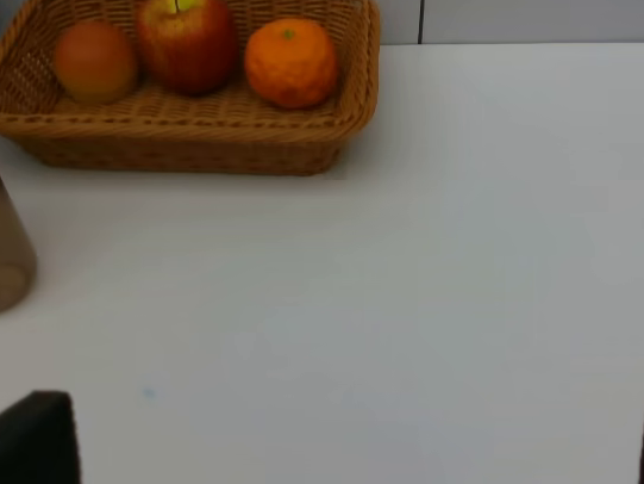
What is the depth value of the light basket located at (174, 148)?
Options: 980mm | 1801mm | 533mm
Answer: 533mm
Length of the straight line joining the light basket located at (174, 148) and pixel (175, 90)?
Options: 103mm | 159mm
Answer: 103mm
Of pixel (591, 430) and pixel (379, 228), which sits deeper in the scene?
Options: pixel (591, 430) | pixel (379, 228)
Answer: pixel (379, 228)
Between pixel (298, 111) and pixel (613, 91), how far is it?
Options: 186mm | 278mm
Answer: 278mm
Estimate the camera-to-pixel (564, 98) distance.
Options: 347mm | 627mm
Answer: 627mm
